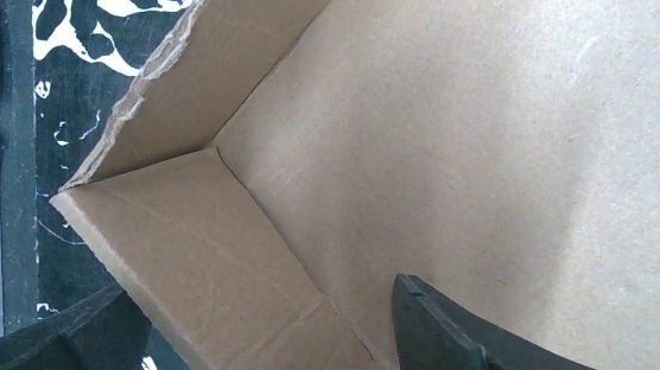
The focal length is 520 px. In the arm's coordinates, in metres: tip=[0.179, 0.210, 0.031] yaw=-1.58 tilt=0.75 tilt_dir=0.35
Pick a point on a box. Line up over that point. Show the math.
Box: at (482, 113)
Spot straight below the gripper: (269, 285)
Offset right in the image ≈ 0.056 m
Offset up in the image ≈ 0.049 m
Image right, in the arm's axes = (cos(yaw), sin(yaw)) = (cos(-1.58), sin(-1.58)) = (-0.009, -1.000)
Image up, in the arm's axes = (-sin(yaw), cos(yaw)) = (1.000, -0.009)
Move = offset right × image right + offset up × image up = 0.056 × (-0.009, -1.000) + 0.049 × (1.000, -0.009) = (0.048, -0.056) m
Target = tip + move = (0.179, 0.210) + (0.048, -0.056) = (0.227, 0.154) m
Distance to move = √(0.048² + (-0.056)²) = 0.074 m
Lined up before moving (within 0.02 m)? 0.074 ≥ 0.02, so no
